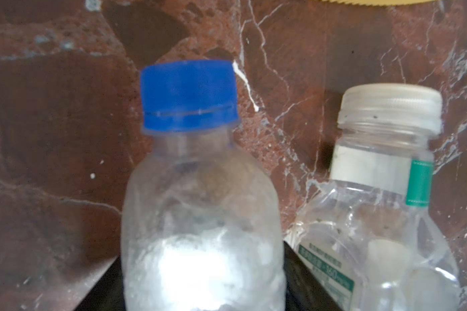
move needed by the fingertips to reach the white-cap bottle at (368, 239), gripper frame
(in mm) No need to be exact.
right by 70 mm, up by 3 mm and forward by 4 mm
